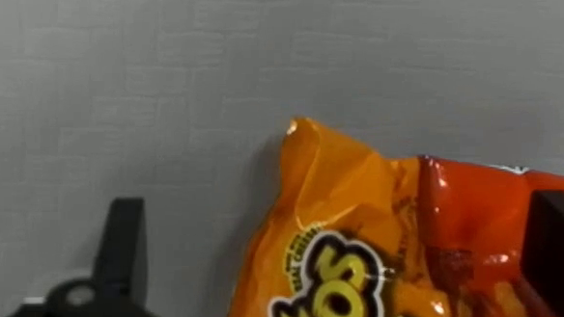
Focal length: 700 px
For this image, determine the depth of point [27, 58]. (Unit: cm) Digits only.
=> 16.4
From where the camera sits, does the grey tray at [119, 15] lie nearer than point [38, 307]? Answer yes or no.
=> no
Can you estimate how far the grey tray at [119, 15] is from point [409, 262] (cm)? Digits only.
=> 9.2
